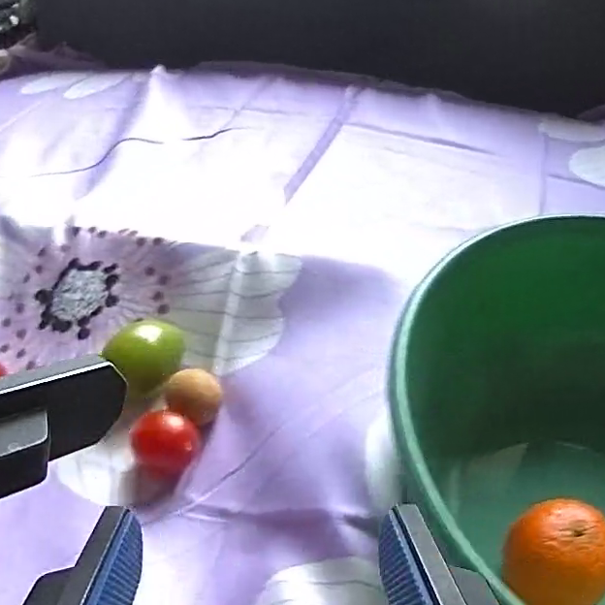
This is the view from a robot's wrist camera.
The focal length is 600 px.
Considering only the image's vertical axis, the way the red tomato at <163, 441> lies from the green fruit at <147, 349> is down.
For the green fruit at <147, 349> to be centred across the width of the image, it must move to the right.
